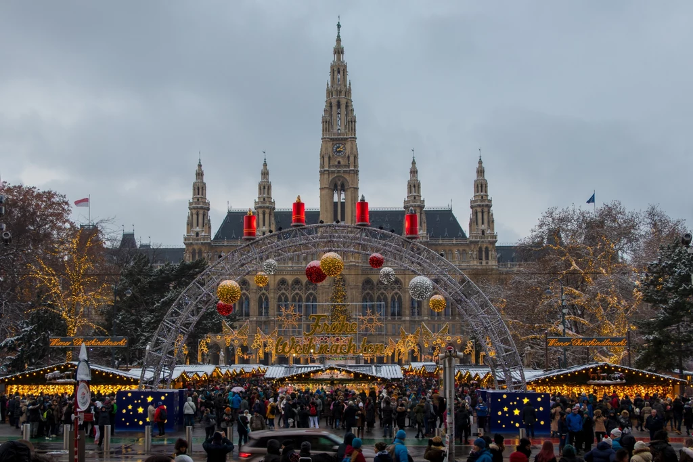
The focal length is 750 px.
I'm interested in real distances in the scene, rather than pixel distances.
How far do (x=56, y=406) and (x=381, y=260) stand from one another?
40.1 feet

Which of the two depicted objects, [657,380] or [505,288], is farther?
[505,288]

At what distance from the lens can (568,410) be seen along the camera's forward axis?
67.6 ft

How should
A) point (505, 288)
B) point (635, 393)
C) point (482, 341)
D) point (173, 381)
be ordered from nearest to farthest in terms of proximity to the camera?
point (482, 341) < point (635, 393) < point (173, 381) < point (505, 288)

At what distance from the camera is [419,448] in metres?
22.0

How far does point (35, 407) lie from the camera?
24.2 metres

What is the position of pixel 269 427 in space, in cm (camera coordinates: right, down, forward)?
(-284, 717, 2742)

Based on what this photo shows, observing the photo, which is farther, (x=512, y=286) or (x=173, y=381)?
(x=512, y=286)

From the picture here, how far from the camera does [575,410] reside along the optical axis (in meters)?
20.3

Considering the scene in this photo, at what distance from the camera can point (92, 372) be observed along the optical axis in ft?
97.1

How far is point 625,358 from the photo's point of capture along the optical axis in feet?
163

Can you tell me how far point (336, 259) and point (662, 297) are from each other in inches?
658

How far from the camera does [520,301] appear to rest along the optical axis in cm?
4984

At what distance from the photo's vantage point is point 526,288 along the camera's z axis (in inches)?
1918

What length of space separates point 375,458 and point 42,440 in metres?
17.2

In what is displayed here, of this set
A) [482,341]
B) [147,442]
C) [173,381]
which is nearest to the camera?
[147,442]

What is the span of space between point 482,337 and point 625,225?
938 inches

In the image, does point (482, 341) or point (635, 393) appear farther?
point (635, 393)

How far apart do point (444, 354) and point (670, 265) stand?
2180cm

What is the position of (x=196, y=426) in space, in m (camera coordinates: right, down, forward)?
(-6.08, 7.93, 30.41)

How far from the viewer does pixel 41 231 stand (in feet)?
145

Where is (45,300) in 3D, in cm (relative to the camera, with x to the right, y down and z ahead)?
(-1786, 412, 4447)

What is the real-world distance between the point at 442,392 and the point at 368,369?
18.4 meters
